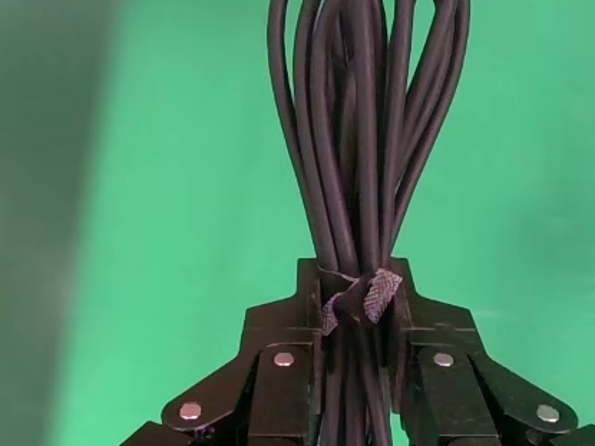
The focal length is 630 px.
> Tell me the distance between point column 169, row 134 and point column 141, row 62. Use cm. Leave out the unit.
4.6
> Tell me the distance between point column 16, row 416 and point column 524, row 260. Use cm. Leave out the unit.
35.1
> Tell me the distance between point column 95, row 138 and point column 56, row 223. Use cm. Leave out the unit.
6.2
